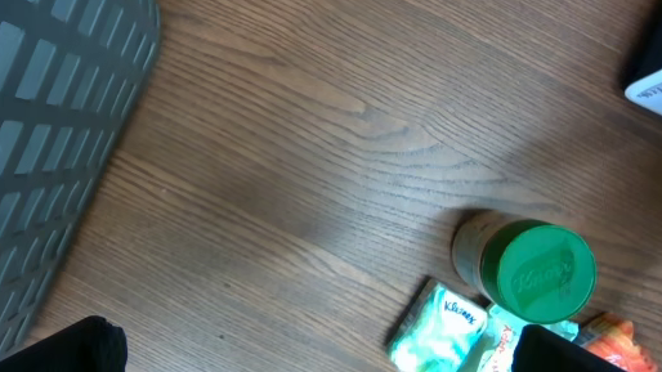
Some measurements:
### Looking at this picture, how long is the jar? [centimetres]
9.9 cm

### What would you say the width of the jar is? [centimetres]
6.0 cm

### Estimate the distance between the camera and the grey basket. [centimetres]
16.1 cm

